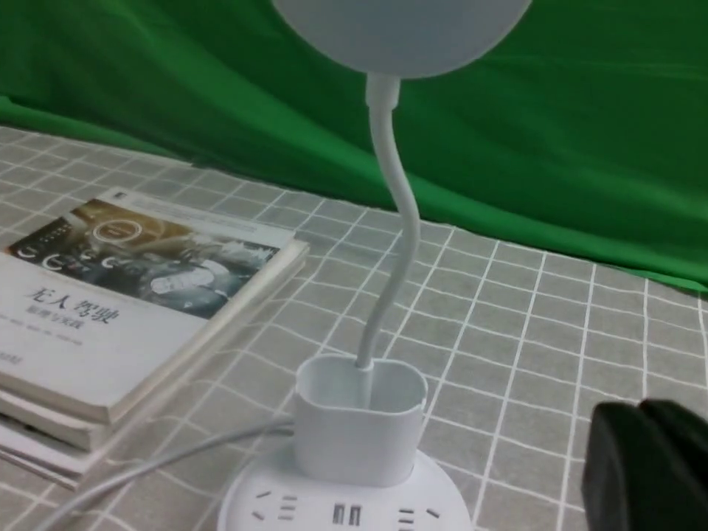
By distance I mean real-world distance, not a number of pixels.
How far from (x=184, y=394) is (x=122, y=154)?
35.8cm

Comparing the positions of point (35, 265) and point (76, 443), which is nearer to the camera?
point (76, 443)

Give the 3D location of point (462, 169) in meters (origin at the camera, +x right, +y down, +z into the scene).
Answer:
(0.109, -0.097, 0.668)

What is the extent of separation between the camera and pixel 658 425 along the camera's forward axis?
0.345 ft

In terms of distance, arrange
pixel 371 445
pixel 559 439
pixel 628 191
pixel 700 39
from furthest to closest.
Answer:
pixel 628 191, pixel 700 39, pixel 559 439, pixel 371 445

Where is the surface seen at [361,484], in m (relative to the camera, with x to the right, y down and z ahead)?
(0.004, 0.121, 0.370)

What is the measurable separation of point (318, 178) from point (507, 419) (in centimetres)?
33.1

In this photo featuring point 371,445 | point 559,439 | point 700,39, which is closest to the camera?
point 371,445

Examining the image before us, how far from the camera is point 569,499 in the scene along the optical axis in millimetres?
407

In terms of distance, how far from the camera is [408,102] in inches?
25.65

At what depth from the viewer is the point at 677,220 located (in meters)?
0.615

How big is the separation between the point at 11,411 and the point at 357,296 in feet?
0.879

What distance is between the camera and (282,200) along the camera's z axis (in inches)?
26.78

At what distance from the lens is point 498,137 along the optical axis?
25.21 inches

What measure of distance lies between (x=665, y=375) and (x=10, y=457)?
46.2 cm

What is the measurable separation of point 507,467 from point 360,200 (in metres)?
0.340

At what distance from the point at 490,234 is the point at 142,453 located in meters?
0.405

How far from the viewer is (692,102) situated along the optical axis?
1.855 feet

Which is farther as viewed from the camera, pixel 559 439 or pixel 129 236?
pixel 129 236

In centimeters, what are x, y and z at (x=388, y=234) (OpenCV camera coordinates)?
(3.4, -3.1, 65.6)

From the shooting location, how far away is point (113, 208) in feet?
1.924

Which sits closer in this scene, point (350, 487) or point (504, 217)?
point (350, 487)

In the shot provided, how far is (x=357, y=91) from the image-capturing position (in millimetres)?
655
